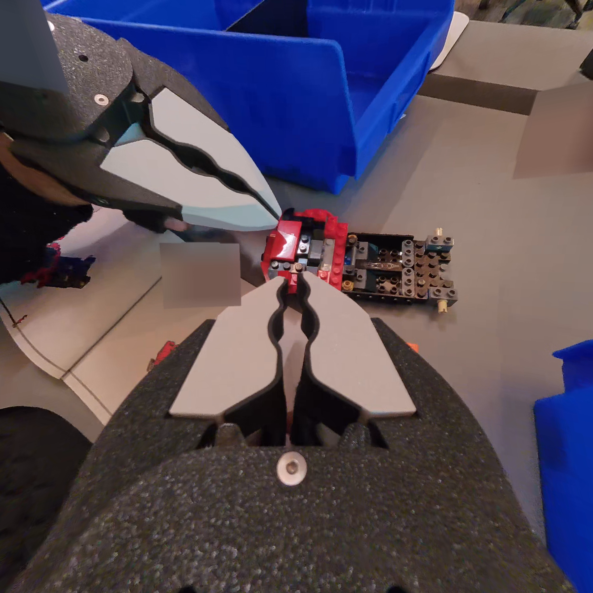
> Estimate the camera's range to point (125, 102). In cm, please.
13.3 cm
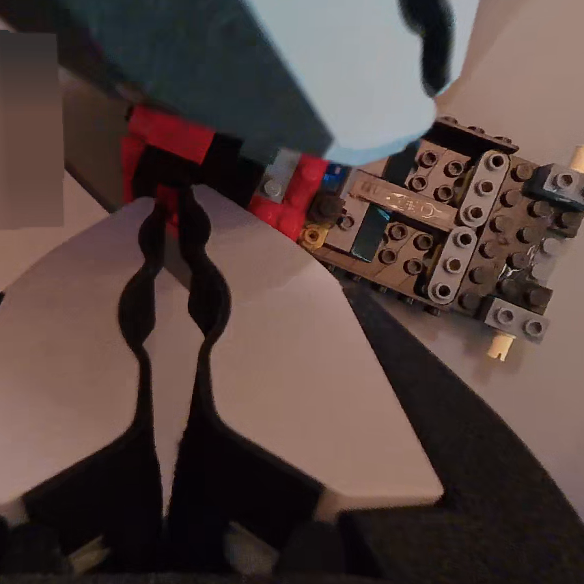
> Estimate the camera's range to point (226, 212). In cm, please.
11.5 cm
